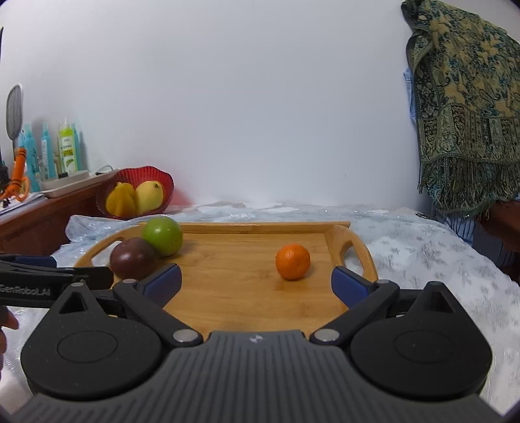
Operator: Looking at the picture, what's the actual width of the orange? No need to be exact. Don't use digits.
Robot: Four centimetres
